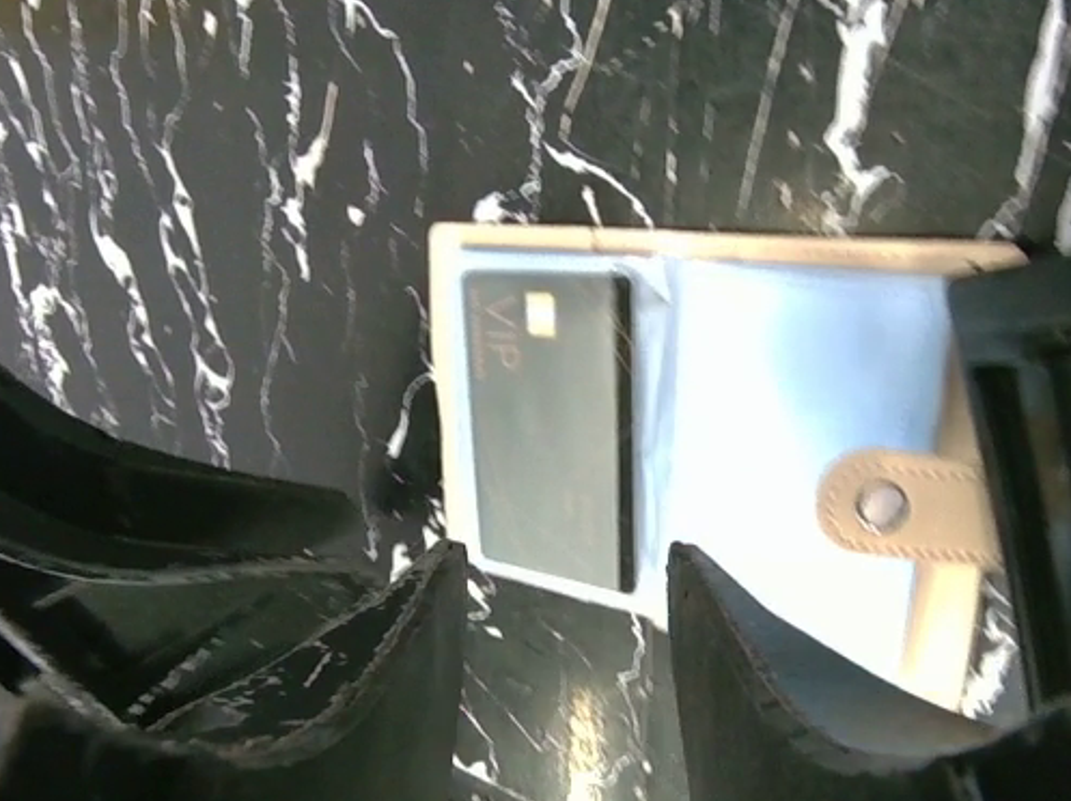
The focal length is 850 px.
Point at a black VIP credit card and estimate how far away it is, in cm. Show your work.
Pixel: (550, 336)
Opposite edges: (547, 275), (551, 572)
Apparent size = √((551 - 547)² + (572 - 275)²) = 297 px
True size ≈ 8.3 cm
Distance from the camera = focal length × true size / apparent size = 850 × 8.3 / 297 = 23.8 cm
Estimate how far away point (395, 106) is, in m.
0.245
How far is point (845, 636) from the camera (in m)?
0.194
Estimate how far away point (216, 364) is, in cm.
33.3
